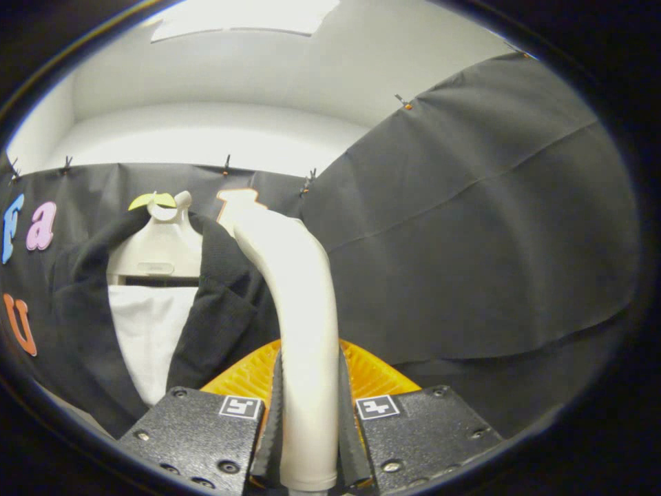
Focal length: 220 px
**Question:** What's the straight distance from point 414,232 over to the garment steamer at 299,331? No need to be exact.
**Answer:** 41 centimeters

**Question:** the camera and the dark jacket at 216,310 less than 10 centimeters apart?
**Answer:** No

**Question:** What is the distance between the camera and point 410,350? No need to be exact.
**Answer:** 41 centimeters

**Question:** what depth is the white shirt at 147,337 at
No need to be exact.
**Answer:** 16 centimeters

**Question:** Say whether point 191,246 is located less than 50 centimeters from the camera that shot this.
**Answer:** Yes

